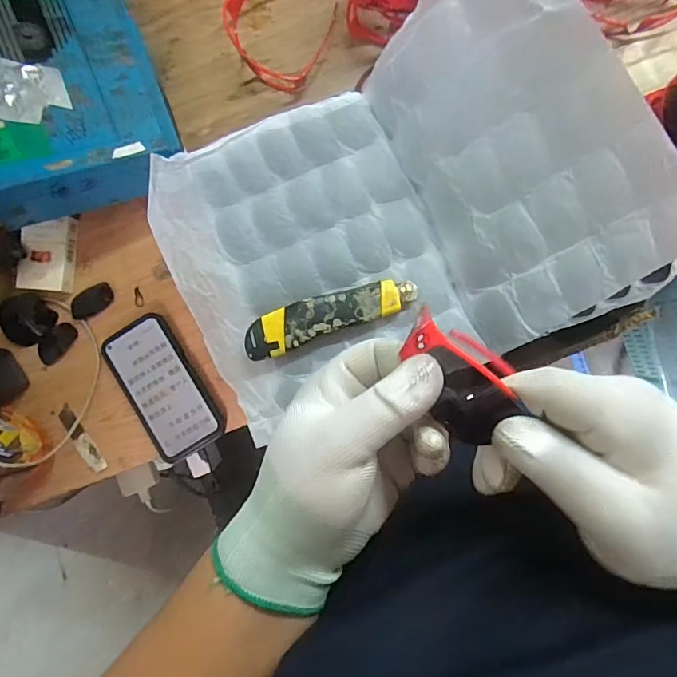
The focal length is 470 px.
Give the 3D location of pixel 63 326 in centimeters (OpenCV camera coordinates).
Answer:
(-33.1, -1.5, 56.7)

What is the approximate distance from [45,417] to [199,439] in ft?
0.609

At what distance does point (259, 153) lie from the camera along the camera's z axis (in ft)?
1.448

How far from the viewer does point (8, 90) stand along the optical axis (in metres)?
0.449

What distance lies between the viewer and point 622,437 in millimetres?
195

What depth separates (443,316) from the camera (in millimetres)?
436

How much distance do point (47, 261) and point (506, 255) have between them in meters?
0.506

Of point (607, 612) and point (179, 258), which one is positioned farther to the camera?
point (179, 258)

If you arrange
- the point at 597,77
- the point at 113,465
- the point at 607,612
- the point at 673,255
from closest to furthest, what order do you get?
1. the point at 607,612
2. the point at 597,77
3. the point at 673,255
4. the point at 113,465

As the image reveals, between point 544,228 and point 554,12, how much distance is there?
0.151 m

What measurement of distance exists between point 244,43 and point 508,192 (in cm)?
38.6

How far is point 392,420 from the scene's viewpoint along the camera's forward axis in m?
0.211

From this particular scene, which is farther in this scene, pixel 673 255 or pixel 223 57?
pixel 223 57

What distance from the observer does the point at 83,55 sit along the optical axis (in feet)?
1.541

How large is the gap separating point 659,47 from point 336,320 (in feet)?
1.653

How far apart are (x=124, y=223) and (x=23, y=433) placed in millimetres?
267

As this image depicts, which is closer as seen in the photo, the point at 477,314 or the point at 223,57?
the point at 477,314

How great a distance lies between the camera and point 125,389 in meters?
0.542

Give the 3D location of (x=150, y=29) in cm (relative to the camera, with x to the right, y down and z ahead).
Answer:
(-22.7, -37.3, 56.9)

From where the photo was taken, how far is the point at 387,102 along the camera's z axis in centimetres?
43.1

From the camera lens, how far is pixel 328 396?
240 millimetres

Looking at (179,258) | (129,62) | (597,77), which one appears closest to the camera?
(597,77)

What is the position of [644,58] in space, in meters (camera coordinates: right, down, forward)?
(0.353, -0.323, 0.543)
